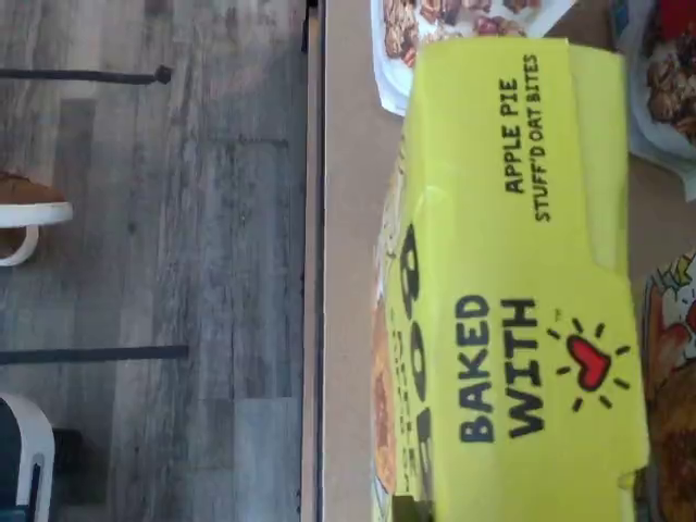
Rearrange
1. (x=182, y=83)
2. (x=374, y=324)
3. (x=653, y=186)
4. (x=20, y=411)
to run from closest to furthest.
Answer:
(x=374, y=324) < (x=653, y=186) < (x=20, y=411) < (x=182, y=83)

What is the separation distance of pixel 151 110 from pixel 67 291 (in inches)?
12.49

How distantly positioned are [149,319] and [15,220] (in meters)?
0.22

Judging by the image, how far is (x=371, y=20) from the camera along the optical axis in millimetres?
313

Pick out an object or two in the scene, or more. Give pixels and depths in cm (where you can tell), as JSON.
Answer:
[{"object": "tan top shelf", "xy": [348, 272], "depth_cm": 29.1}, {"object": "green box", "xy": [512, 272]}]

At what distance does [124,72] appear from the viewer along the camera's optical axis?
1.07 m

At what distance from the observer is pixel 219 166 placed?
3.415 ft

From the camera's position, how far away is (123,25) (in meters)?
1.10

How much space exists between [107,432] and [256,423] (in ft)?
0.67

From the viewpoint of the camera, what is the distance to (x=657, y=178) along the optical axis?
0.32 metres

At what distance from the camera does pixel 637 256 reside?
312 mm

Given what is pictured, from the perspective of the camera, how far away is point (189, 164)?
103.7cm

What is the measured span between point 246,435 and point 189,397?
0.10m

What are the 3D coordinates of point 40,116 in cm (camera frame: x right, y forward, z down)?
(-49.6, 103.5, -24.4)

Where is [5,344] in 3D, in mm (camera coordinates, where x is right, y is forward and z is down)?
(-495, 931, 100)

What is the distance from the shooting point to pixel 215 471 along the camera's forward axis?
0.91m

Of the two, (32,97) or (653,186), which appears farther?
(32,97)

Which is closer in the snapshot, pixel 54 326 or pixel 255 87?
pixel 54 326
